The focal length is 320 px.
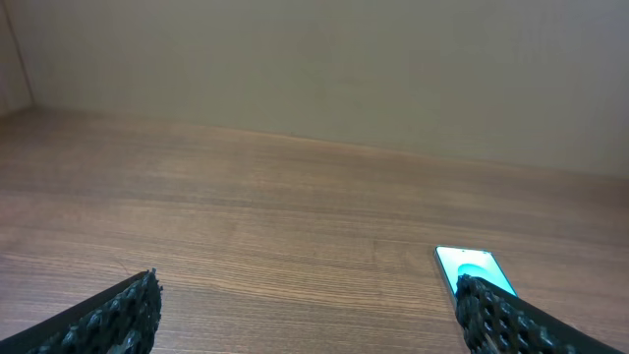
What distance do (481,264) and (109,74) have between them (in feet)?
2.237

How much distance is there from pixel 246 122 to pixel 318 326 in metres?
0.445

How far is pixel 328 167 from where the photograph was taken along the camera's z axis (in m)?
0.537

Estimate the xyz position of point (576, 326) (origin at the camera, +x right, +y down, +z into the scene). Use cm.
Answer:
(25.9, 14.7, 31.3)

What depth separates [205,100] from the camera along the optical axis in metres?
0.608

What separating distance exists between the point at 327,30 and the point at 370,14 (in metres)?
0.075

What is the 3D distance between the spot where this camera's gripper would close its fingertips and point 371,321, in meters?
0.223

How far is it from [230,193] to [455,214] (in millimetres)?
321

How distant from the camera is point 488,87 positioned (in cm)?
57.9

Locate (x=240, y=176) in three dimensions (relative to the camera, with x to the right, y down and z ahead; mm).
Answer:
(-111, -3, 476)

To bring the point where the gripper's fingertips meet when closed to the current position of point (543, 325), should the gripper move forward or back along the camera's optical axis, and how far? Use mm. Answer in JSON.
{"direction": "back", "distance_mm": 29}

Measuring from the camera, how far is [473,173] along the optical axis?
0.591 meters

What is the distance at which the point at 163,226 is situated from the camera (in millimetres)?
362

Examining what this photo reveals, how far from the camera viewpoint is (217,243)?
0.349m

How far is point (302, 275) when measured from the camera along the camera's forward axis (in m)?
0.325

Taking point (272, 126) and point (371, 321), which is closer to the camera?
point (371, 321)

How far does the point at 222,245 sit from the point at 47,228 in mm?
186

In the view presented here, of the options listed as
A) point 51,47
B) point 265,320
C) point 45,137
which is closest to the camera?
point 265,320

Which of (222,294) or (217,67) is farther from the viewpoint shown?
(217,67)

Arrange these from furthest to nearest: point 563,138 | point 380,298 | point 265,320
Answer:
point 563,138 → point 380,298 → point 265,320

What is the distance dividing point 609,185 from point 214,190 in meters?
0.743

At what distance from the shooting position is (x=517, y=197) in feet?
1.747

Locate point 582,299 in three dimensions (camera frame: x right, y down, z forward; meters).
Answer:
(0.293, 0.133, 0.346)

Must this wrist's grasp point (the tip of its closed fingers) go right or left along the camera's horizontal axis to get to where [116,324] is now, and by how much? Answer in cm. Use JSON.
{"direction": "left", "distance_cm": 4.6}

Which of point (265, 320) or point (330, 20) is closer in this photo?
point (265, 320)

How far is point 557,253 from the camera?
16.24 inches

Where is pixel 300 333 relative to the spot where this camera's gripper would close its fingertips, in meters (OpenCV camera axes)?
(-0.012, 0.098, 0.175)
